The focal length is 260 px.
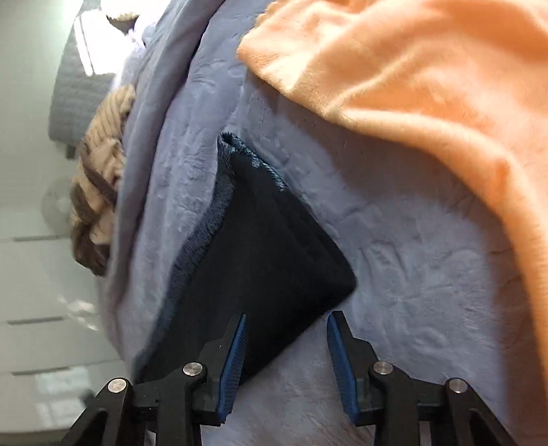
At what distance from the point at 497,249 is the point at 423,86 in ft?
0.238

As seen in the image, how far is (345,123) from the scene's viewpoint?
11.2 centimetres

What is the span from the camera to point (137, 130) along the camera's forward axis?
1.117ft

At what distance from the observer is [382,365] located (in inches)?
2.78

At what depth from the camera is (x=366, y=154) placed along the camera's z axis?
118 millimetres

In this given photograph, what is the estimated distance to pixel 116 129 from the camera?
0.608 meters

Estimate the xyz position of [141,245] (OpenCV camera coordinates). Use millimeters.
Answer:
(-242, 36, 431)

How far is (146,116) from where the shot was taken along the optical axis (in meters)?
0.324

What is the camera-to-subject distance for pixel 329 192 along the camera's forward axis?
136mm

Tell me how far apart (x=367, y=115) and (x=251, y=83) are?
0.402 feet

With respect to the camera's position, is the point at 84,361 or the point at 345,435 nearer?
the point at 345,435

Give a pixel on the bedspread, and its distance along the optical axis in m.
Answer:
[398,261], 0.104 m

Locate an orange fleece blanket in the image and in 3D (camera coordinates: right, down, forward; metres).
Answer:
(461, 92), at (0.074, -0.056, 0.075)

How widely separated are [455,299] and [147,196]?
0.422 metres

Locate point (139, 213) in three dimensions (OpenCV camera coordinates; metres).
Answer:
(-0.249, -0.023, 0.439)

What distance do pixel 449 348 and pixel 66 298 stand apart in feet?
7.295

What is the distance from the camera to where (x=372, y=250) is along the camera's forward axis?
0.381 feet

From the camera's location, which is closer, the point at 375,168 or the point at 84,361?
the point at 375,168

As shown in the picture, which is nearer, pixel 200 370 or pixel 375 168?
pixel 200 370
